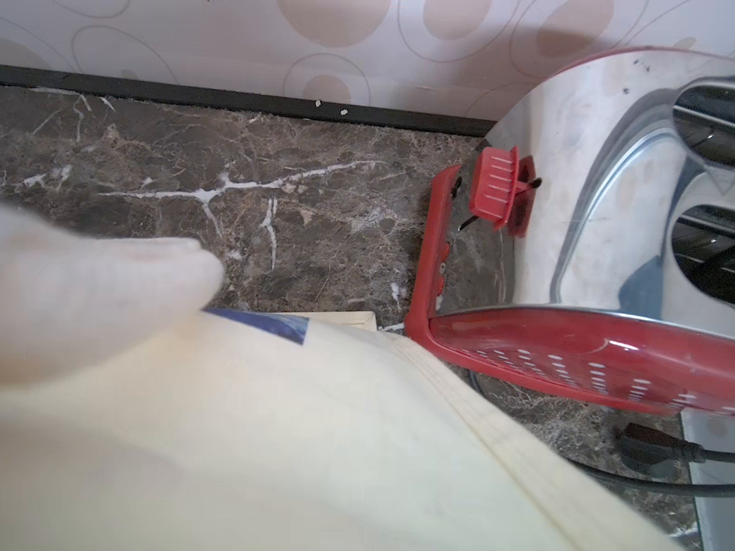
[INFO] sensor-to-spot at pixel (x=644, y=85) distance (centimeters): 16.2
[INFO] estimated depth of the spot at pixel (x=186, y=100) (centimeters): 32.3
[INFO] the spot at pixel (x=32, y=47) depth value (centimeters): 30.0
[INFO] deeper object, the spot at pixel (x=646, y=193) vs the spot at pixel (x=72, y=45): spot at pixel (x=72, y=45)
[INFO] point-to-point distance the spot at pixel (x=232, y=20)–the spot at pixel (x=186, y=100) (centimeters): 9.4
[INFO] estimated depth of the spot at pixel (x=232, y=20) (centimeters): 28.4
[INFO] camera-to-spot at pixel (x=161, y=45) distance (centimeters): 30.4
